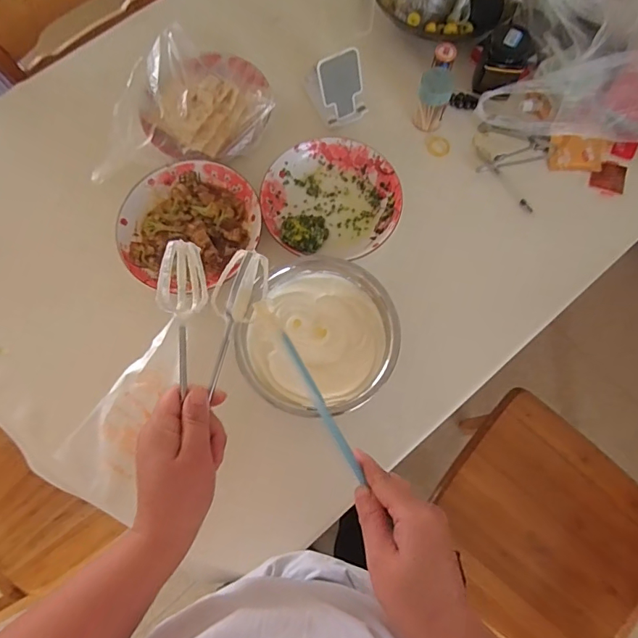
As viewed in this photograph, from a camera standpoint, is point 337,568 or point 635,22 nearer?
point 337,568

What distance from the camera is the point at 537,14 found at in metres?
0.670

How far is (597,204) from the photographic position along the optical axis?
648 millimetres

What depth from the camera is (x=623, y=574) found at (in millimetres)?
783

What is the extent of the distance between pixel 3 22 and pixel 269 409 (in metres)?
0.817

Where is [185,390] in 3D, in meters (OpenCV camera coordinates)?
(-0.106, 0.057, 0.355)

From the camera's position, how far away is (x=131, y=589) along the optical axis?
0.302 meters

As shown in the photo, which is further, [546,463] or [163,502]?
[546,463]

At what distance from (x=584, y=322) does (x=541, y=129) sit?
0.707 metres

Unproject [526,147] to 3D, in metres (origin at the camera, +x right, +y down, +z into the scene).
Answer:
(0.314, -0.259, 0.676)

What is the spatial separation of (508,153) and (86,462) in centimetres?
72.8

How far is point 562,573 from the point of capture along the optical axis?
0.796m

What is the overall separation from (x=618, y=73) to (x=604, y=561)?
2.647 feet

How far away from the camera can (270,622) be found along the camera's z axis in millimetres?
300

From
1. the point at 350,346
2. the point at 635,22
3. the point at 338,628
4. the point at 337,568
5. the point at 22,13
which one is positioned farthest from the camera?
the point at 22,13

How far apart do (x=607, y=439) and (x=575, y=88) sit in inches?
37.58

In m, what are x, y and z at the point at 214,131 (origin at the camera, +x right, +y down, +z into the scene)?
(-0.151, -0.270, 0.645)

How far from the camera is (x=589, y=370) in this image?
1.208 metres

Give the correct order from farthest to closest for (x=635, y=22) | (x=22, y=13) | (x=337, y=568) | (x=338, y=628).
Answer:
(x=22, y=13), (x=635, y=22), (x=337, y=568), (x=338, y=628)

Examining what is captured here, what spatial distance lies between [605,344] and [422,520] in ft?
3.659

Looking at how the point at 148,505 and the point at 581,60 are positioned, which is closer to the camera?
the point at 148,505

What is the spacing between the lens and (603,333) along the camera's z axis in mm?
1183

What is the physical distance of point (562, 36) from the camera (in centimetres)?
68.9
